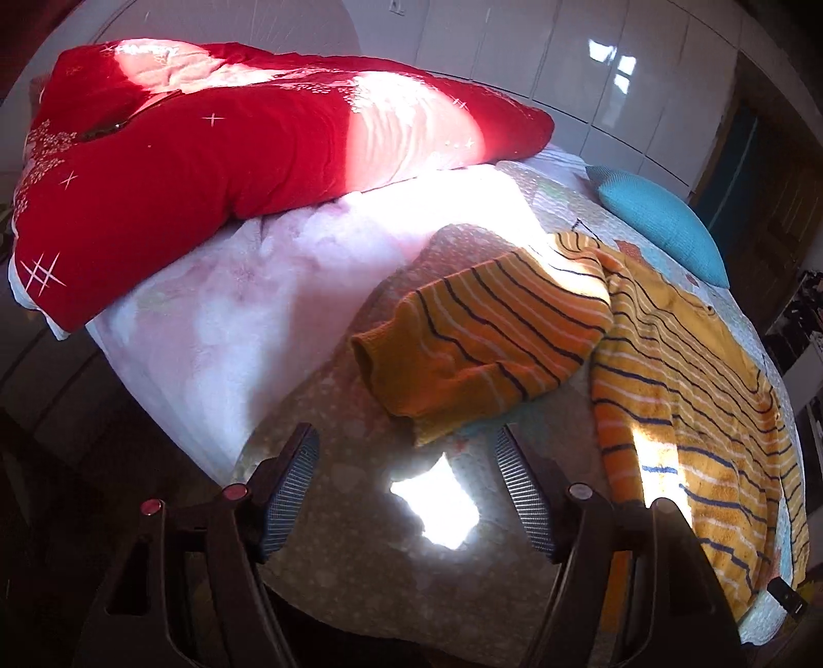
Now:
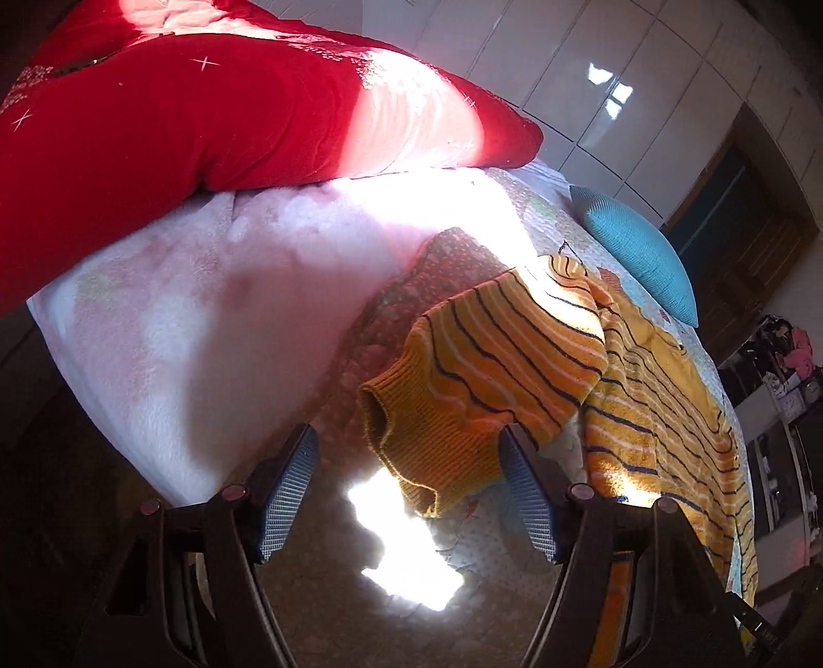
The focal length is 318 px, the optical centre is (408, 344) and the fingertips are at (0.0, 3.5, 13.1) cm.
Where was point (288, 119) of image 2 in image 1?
[292, 152]
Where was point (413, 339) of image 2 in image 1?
[401, 307]
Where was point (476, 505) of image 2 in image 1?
[465, 444]
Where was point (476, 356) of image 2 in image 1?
[471, 322]
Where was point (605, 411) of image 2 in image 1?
[612, 367]
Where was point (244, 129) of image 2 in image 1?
[256, 166]
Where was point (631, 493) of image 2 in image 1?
[643, 444]
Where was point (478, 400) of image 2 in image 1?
[469, 357]
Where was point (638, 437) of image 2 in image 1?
[649, 390]
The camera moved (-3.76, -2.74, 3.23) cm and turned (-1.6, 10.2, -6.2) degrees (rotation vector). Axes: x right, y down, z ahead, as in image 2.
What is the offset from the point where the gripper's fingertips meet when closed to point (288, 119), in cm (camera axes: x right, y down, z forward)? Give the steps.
Match in image 1: (292, 152)
Lens distortion: too large to triangulate
Estimated depth ≈ 18.6 cm
Right of the camera ≈ -9.2 cm
Down from the camera ≈ -17.3 cm
Offset = (right, down, depth) - fingertips = (-9.2, -17.3, 18.6) - (0.0, 3.5, 13.1) = (-9.2, -20.8, 5.5) cm
Is that point where the fingertips would close? no
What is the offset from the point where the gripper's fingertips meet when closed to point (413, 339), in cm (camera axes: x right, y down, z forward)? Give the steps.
Match in image 1: (401, 307)
Lens distortion: small
Without the rotation = (401, 307) rotated by (1.6, -10.2, 6.2) degrees = (348, 294)
Disparity in x = 348 - 413 = -65 px
Pixels from centre = 348 - 408 = -60 px
Depth = (focal length × move right - pixels from centre × move ahead) / disparity = (318 × (-3.76) - (-60) × 3.23) / (-65) = (-1195.68 - (-193.8)) / (-65) = -1001.88 / (-65) = 15.4 cm
Right of the camera = (x - centre x) × depth / focal length = (413 - 408) × 15.4 / 318 = 0.2 cm
Down from the camera = (y - centre y) × depth / focal length = (339 - 344) × 15.4 / 318 = -0.2 cm
Offset = (right, down, depth) - fingertips = (0.2, -0.2, 15.4) - (0.0, 3.5, 13.1) = (0.2, -3.7, 2.3) cm
Is that point where the fingertips would close? no
